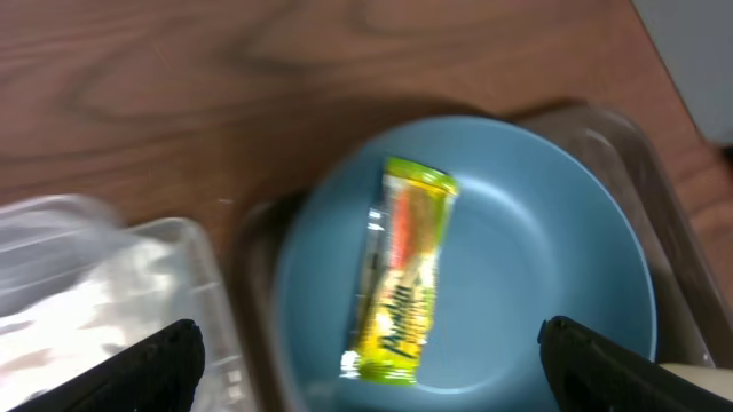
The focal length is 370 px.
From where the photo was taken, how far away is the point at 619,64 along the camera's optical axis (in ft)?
0.942

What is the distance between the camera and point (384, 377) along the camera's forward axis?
0.220m

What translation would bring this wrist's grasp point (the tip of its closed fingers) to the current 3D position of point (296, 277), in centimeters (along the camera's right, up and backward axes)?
(-3.7, -0.3, -9.9)

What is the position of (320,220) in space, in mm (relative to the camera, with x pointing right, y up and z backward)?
(-27, -7, -204)

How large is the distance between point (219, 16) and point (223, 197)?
13.5 cm

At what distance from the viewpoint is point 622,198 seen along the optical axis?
264 millimetres

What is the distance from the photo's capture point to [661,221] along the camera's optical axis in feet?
0.864

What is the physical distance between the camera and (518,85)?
0.277 meters

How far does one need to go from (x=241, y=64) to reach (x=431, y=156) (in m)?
0.150

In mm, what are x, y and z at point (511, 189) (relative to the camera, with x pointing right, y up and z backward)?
(91, 11, -238)

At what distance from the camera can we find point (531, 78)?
27.9 centimetres

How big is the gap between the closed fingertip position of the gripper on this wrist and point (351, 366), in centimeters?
13.6

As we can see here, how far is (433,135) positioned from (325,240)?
88 mm

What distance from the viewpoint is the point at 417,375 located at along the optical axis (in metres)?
0.230

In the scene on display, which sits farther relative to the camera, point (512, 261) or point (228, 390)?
point (512, 261)

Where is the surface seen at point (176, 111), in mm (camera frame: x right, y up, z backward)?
(-132, 65, -253)

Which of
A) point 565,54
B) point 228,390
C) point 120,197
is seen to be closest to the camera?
point 228,390

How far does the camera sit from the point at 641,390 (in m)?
0.061

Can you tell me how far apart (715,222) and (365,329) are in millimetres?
267

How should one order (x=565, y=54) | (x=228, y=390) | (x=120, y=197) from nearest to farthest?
(x=228, y=390), (x=120, y=197), (x=565, y=54)

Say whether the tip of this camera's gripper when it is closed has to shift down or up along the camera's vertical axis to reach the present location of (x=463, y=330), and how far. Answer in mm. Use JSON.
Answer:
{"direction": "down", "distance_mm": 45}

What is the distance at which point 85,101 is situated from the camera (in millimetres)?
249

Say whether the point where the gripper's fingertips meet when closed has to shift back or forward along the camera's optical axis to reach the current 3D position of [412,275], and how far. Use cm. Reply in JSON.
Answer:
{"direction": "forward", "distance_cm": 12.4}

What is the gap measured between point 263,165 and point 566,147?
215mm

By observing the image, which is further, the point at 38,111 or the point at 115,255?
the point at 38,111

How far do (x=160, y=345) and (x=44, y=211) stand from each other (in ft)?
0.735
